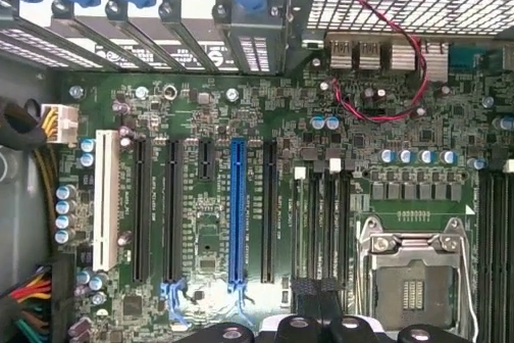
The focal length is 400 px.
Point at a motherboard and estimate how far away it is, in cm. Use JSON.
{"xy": [218, 189], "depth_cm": 26.3}
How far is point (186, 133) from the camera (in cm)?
26.3
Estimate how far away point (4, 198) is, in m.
0.22
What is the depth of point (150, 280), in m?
0.26
